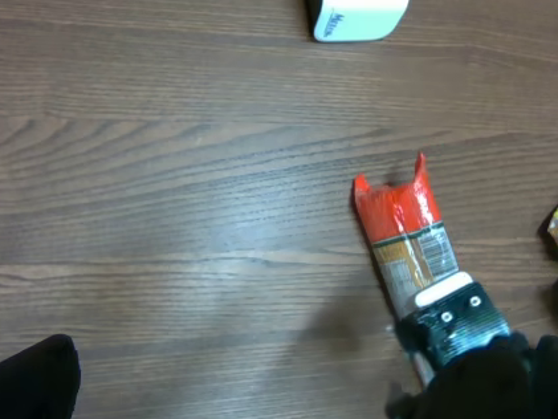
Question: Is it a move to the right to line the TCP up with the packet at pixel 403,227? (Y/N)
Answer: Y

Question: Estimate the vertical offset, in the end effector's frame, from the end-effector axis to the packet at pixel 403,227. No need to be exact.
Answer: down 4 in

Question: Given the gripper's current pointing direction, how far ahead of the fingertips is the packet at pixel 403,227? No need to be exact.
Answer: approximately 10 in

